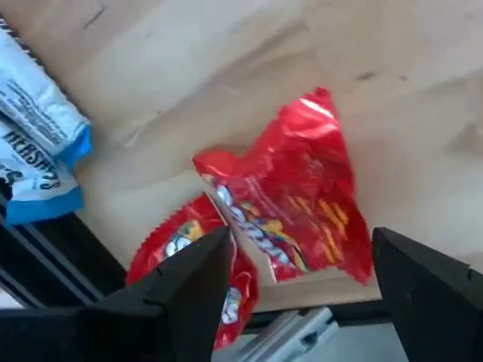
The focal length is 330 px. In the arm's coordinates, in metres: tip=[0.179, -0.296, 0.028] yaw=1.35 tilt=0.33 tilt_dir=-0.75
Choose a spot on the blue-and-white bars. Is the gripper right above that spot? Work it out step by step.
Blue-and-white bars: at (9, 120)
Where the gripper would land: (305, 222)
Gap right in the picture ≈ -0.123 m
Gap up in the picture ≈ 0.024 m
Picture right, in the arm's axes = (cos(yaw), sin(yaw)) = (cos(1.35), sin(1.35)) = (0.219, 0.976)
Picture up, in the arm's axes = (-sin(yaw), cos(yaw)) = (-0.976, 0.219)
Move = gap right × picture right + gap up × picture up = -0.123 × (0.219, 0.976) + 0.024 × (-0.976, 0.219) = (-0.050, -0.115) m
Target = tip + move = (0.179, -0.296) + (-0.050, -0.115) = (0.129, -0.411) m
Length of the move = √((-0.050)² + (-0.115)²) = 0.125 m
Lined up (within 0.02 m)? 0.125 ≥ 0.02, so no
